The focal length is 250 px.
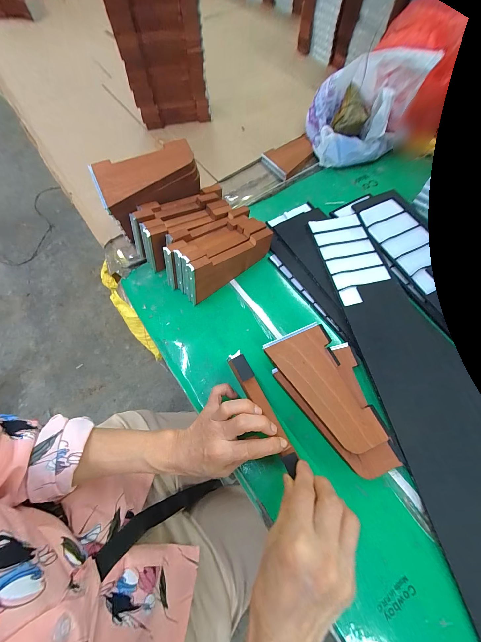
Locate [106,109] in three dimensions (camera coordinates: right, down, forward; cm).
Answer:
(-40.0, -63.0, 73.1)

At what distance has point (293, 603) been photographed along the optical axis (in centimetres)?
16.6

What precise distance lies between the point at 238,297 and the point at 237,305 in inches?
0.61

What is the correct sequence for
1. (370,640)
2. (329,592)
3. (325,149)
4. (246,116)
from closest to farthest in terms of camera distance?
(329,592), (370,640), (325,149), (246,116)

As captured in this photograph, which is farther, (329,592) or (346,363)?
(346,363)

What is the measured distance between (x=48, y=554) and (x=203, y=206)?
44.3 cm

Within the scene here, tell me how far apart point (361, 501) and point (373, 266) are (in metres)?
0.322

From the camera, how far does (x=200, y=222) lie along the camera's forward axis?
1.315 feet

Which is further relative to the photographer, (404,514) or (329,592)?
(404,514)

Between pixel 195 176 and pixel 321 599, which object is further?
pixel 195 176

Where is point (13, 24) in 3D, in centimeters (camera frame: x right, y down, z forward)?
(-79.8, -104.1, 86.3)

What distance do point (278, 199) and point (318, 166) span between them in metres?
0.132

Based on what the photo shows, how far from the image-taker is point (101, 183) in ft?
1.152

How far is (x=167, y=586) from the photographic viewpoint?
12.14 inches

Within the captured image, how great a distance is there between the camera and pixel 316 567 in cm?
16.6

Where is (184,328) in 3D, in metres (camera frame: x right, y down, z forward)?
(-0.087, 0.011, 0.379)

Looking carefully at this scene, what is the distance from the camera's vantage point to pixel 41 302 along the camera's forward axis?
1.186 metres

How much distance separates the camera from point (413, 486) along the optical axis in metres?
0.287

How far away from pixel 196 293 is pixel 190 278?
3.2cm

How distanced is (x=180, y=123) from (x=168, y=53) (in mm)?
123

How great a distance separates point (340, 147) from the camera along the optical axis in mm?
496

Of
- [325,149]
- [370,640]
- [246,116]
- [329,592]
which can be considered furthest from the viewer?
[246,116]

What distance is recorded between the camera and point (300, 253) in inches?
16.15
